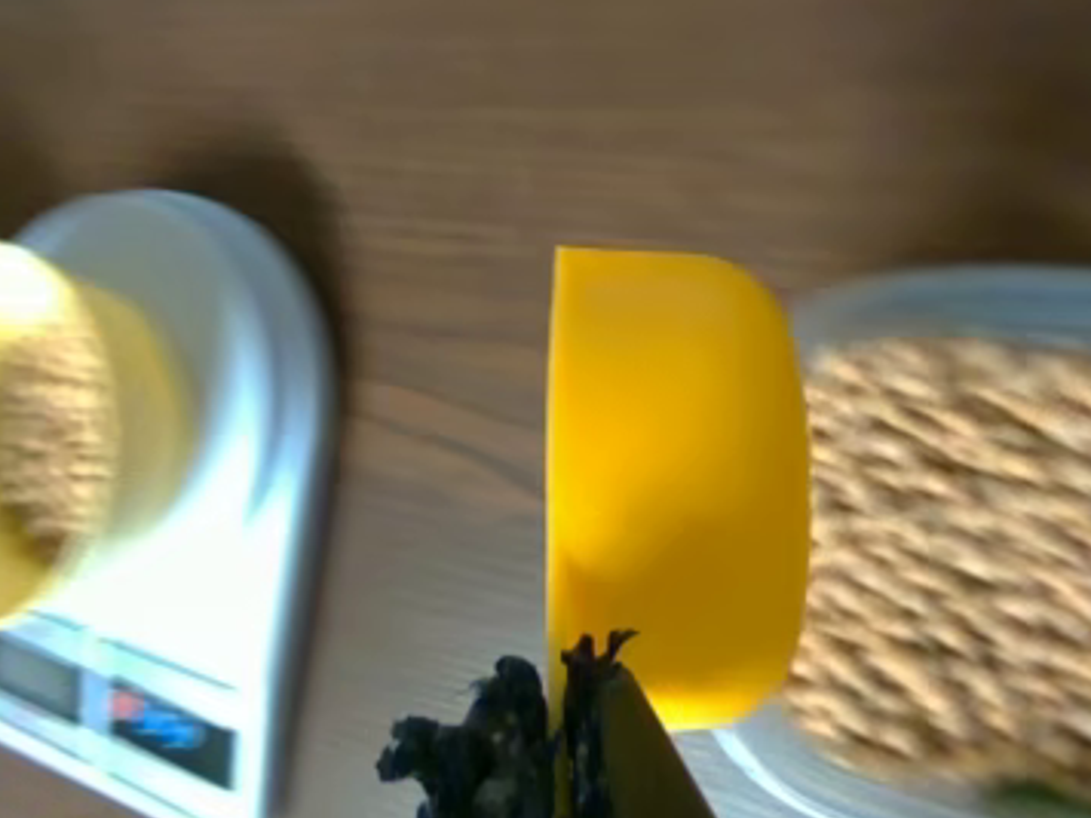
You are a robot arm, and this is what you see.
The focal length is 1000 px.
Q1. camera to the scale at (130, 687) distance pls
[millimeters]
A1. The scale at (130, 687) sits about 357 millimeters away.

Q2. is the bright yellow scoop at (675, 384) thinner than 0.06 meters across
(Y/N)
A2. Y

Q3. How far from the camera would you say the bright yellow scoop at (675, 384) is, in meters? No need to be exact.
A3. Approximately 0.11 meters.

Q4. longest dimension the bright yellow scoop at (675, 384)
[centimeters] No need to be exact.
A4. I make the bright yellow scoop at (675, 384) about 6 centimeters.

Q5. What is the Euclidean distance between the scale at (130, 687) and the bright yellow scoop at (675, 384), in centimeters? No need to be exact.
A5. I get 31 centimeters.

